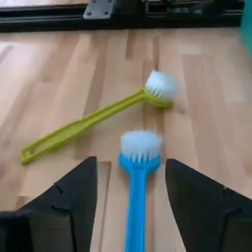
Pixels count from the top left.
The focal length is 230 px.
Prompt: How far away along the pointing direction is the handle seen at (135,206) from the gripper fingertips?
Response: ~2.5 inches

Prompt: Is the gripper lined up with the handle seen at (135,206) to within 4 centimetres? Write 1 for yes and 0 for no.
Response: 0

